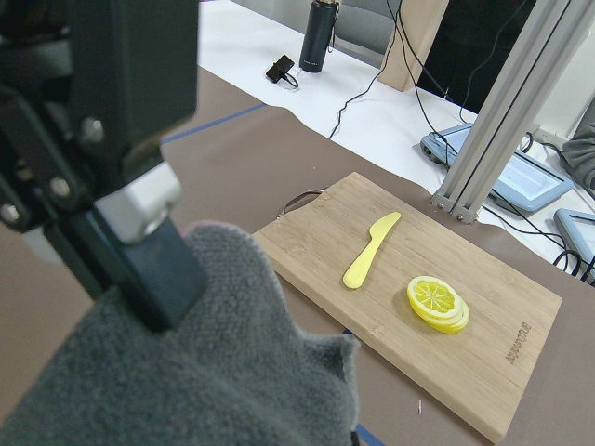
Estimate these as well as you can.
Operator: I'd like the distance from the camera to the spot at pixel x=250, y=175.
Robot: 63.4 centimeters
Operator: I'd like the distance from the camera to the spot at pixel x=376, y=249.
Robot: 53.9 centimeters
Operator: I'd like the distance from the camera to the spot at pixel x=348, y=119.
Robot: 107.2 centimeters
Operator: I'd like the distance from the camera to the spot at pixel x=216, y=370.
Robot: 13.7 centimeters
Operator: I'd like the distance from the camera to the spot at pixel x=414, y=234.
Robot: 57.8 centimeters
Operator: I'd like the distance from the camera to the spot at pixel x=222, y=233.
Robot: 15.3 centimeters
